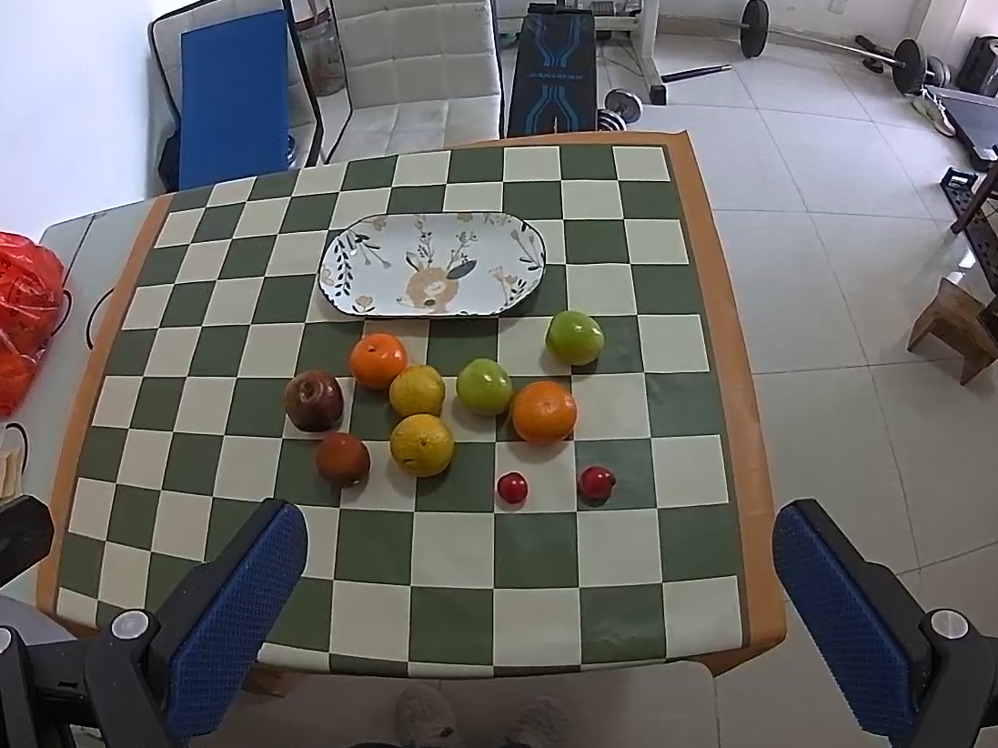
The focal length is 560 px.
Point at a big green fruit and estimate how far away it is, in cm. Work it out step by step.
Location: (576, 338)
Opposite edges: (548, 329), (602, 347)
Span in the image = √((602 - 548)² + (347 - 329)²) = 57 px
Real span ≈ 5.9 cm
Distance from the camera = focal length × real span / span in the image = 560 × 5.9 / 57 = 58.0 cm
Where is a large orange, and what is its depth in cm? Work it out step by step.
Location: (545, 412)
Opposite edges: (511, 418), (576, 405)
Span in the image = √((576 - 511)² + (418 - 405)²) = 66 px
Real span ≈ 6.3 cm
Distance from the camera = focal length × real span / span in the image = 560 × 6.3 / 66 = 53.5 cm
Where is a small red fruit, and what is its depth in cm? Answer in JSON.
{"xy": [509, 486], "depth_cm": 52.1}
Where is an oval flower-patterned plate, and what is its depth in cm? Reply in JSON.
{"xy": [394, 264], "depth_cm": 67.7}
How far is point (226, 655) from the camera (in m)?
0.076
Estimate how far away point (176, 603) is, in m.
0.074
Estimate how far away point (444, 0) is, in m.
1.134
